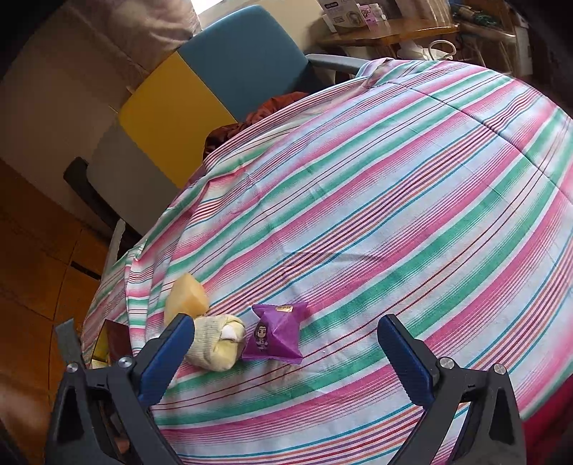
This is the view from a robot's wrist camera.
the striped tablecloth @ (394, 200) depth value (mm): 197
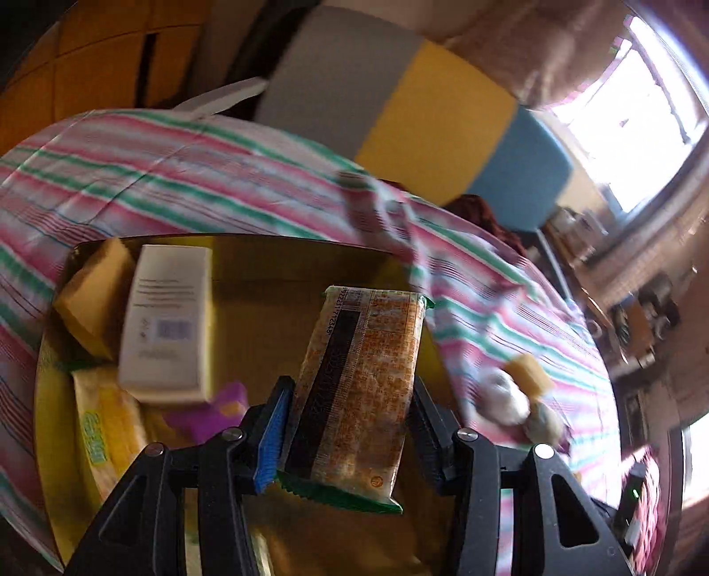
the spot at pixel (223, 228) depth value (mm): 237
